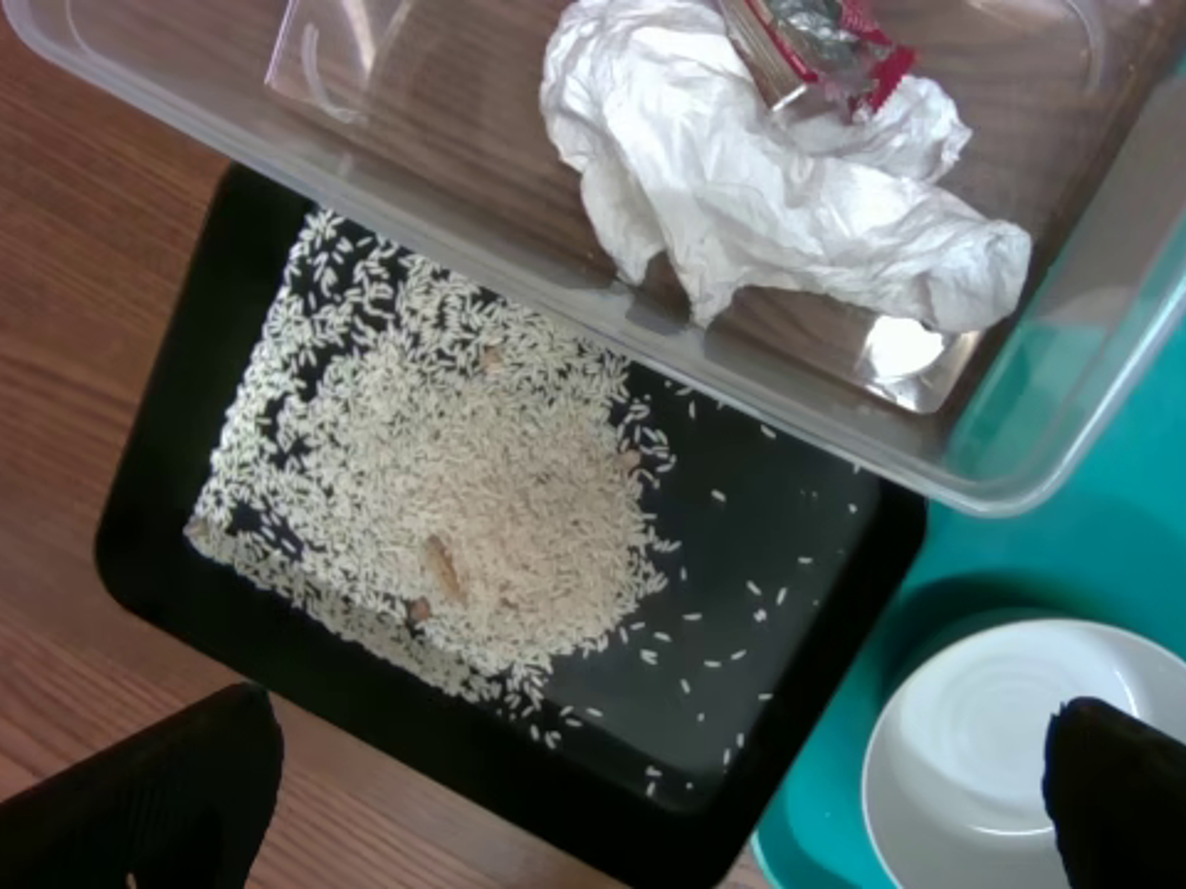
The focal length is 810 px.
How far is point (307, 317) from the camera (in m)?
0.32
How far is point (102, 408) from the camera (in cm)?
34.3
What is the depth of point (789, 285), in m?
0.26
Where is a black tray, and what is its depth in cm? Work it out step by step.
Pixel: (814, 593)
Opposite edges: (151, 380), (819, 714)
Apparent size = √((819 - 151)² + (714 - 380)²) = 747 px
Physical size ≈ 27.9 cm
Distance = focal length × physical size / apparent size = 810 × 27.9 / 747 = 30.3 cm
